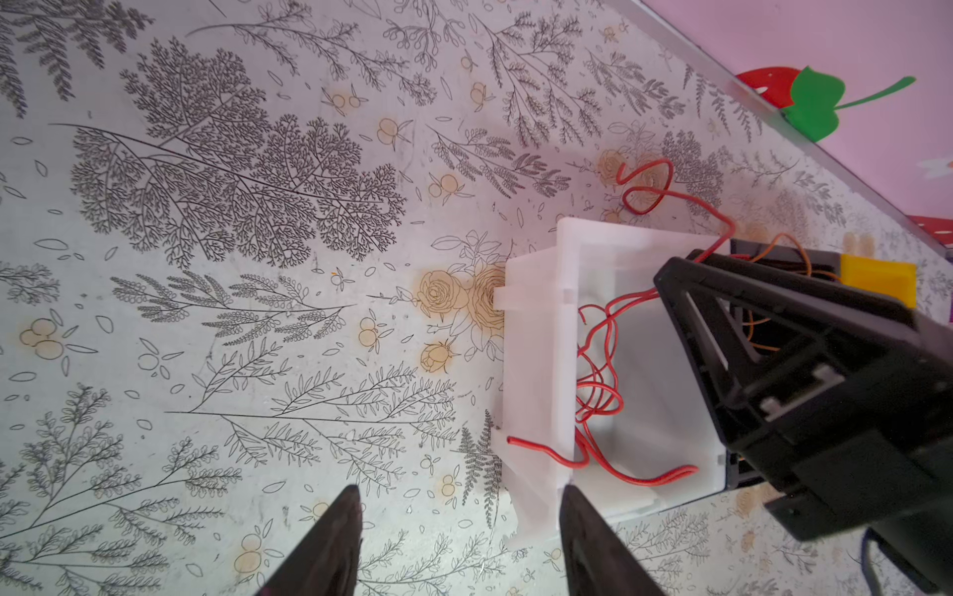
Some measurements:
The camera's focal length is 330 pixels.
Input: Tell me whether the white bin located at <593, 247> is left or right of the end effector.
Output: right
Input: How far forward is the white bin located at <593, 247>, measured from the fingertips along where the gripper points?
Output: 10.2 cm
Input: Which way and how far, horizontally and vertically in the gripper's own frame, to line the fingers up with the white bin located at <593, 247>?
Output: right: 6.8 cm and up: 4.0 cm
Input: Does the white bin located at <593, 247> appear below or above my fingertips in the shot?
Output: above
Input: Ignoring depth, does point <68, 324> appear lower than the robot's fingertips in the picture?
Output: no
